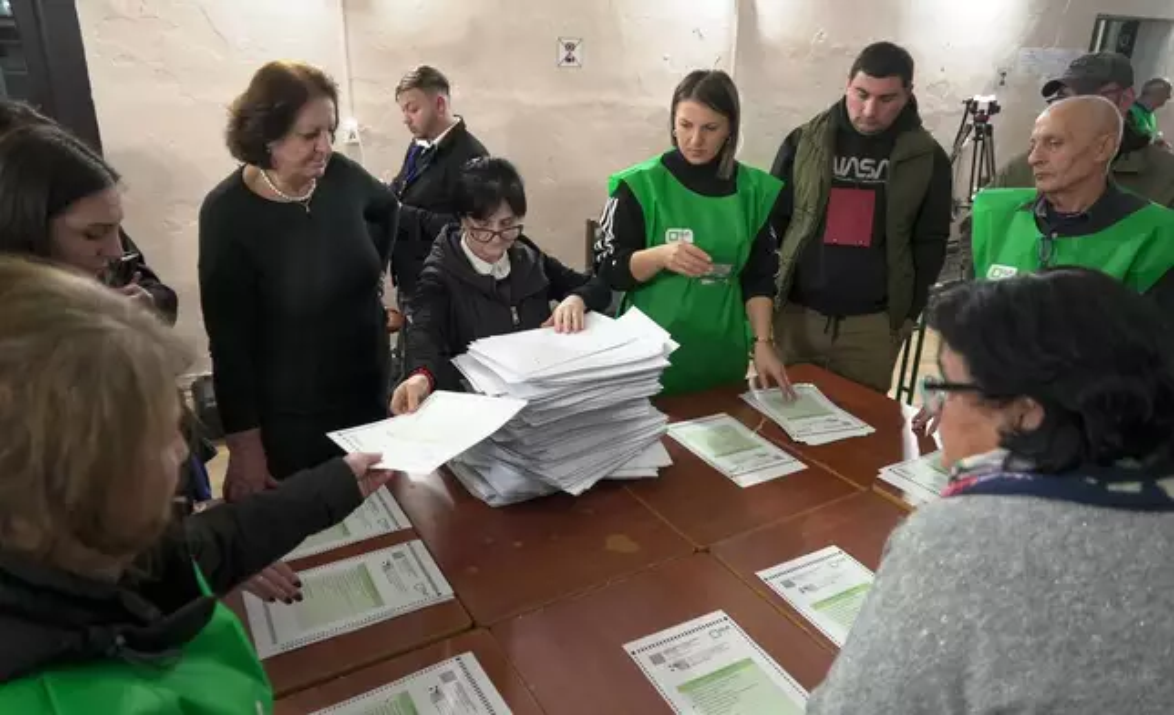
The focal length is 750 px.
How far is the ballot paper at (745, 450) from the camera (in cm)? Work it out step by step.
Endpoints: (667, 426), (807, 467)
Real span ≈ 30.0 cm
Apparent span = sqrt((807 - 667)^2 + (467 - 426)^2) = 146 px
Depth = focal length * real span / apparent span = 750 * 30.0 / 146 = 154.1 cm
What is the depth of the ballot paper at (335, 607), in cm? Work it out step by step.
Endpoints: (249, 627), (438, 567)
Real span ≈ 28.6 cm
Apparent span = sqrt((438 - 249)^2 + (627 - 567)^2) = 198 px
Depth = focal length * real span / apparent span = 750 * 28.6 / 198 = 108.3 cm
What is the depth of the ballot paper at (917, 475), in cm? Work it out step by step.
Endpoints: (878, 479), (942, 459)
Real span ≈ 12.8 cm
Apparent span = sqrt((942 - 878)^2 + (479 - 459)^2) = 67 px
Depth = focal length * real span / apparent span = 750 * 12.8 / 67 = 143.3 cm
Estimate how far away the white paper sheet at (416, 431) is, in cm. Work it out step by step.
Endpoints: (327, 434), (526, 403)
Real span ≈ 31.8 cm
Apparent span = sqrt((526 - 327)^2 + (434 - 403)^2) = 201 px
Depth = focal length * real span / apparent span = 750 * 31.8 / 201 = 118.7 cm
